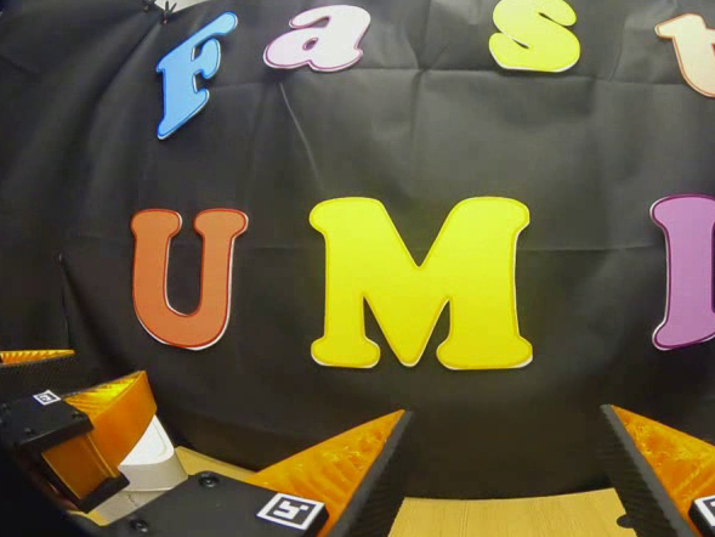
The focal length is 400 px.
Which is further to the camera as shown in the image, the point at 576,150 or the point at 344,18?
the point at 344,18

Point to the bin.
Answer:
(149,459)

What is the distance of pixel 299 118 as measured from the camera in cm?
66.9

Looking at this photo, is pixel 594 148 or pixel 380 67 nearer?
pixel 594 148

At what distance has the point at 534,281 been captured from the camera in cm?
54.0

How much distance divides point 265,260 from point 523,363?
0.455 metres

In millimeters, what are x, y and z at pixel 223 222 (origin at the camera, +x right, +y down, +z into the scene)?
(-249, -84, 676)

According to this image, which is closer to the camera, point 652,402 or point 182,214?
point 652,402

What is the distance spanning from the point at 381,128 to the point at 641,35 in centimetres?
67.3

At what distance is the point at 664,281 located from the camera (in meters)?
0.481

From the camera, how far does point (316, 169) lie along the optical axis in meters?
0.655

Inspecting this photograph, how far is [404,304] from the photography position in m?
0.584

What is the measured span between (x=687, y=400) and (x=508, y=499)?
42.0cm

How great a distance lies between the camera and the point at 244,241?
2.165 feet

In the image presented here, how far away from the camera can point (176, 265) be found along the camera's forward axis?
0.696 metres

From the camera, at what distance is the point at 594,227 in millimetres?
527

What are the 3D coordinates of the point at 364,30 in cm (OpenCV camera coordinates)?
(-3.5, -54.7, 68.1)

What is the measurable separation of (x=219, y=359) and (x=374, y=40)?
0.742 meters
